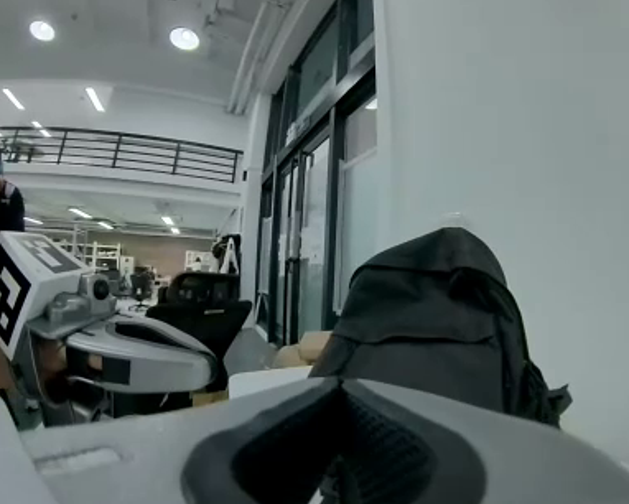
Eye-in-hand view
[request] Where in the image can you see the backpack?
[reply] (438, 322)
[request] Does the camera see the surface at (433, 294) from a shorter distance than the surface at (455, 63)?
[reply] Yes.
